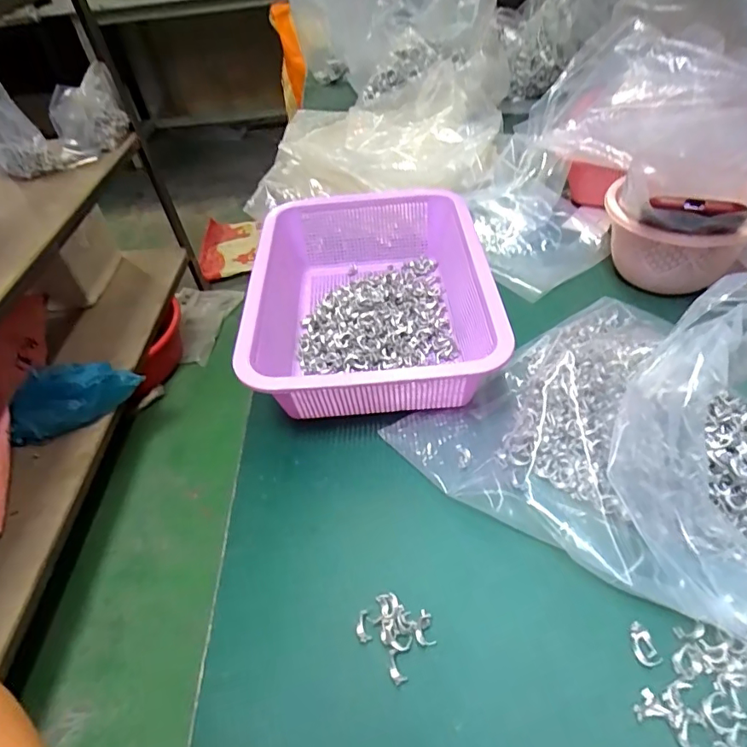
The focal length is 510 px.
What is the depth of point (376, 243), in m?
0.460
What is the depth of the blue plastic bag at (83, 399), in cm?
115.4
